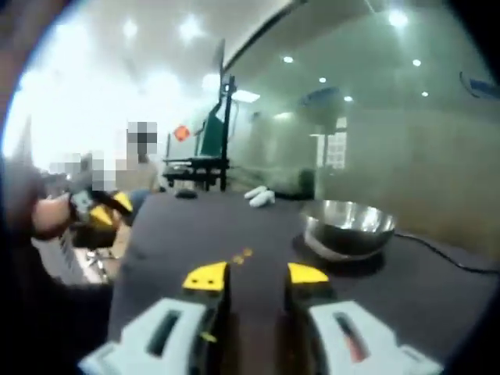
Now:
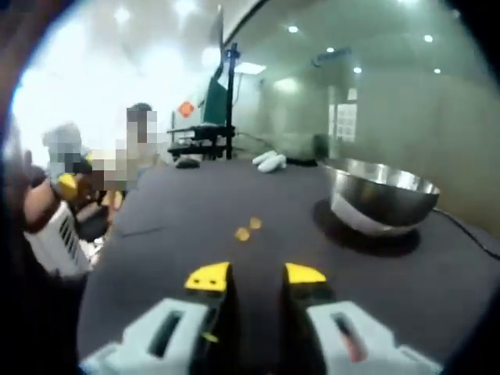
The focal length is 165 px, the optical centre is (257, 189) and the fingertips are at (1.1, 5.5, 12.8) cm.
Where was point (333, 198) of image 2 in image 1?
[305, 235]
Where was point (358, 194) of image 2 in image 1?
[322, 234]
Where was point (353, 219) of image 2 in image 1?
[321, 251]
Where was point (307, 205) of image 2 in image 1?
[289, 238]
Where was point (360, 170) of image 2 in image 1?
[333, 210]
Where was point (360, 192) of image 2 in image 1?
[324, 233]
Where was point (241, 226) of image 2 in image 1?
[237, 255]
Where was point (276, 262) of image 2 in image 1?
[267, 282]
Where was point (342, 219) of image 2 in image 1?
[313, 250]
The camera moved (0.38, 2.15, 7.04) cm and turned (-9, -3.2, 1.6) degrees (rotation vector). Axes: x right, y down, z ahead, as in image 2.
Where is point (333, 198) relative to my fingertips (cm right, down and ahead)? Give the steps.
Same point in image 1: (305, 235)
Lens distortion: small
Without the rotation = (305, 235) rotated by (9, 3.2, -1.6) degrees = (314, 207)
Disparity in x = 314 - 333 = -19 px
Pixels from centre = 314 - 257 = 57 px
Depth = (focal length × move right - pixels from centre × move ahead) / disparity = (165 × 0.38 - 57 × 7.04) / (-19) = (62.7 - 401.28) / (-19) = -338.58 / (-19) = 17.8 cm
Right of the camera ≈ 8.9 cm
Down from the camera ≈ 1.1 cm
Offset = (right, down, depth) - fingertips = (8.9, 1.1, 17.8) - (1.1, 5.5, 12.8) = (7.8, -4.4, 5.0) cm
Is that point where the fingertips would close? no
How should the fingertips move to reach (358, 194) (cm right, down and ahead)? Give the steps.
Same point in image 1: (322, 234)
Lens distortion: too large to triangulate
Depth ≈ 14.5 cm
Right of the camera ≈ 10.3 cm
Down from the camera ≈ 0.5 cm
Offset = (right, down, depth) - fingertips = (10.3, 0.5, 14.5) - (1.1, 5.5, 12.8) = (9.2, -5.0, 1.7) cm
Is that point where the fingertips would close? no
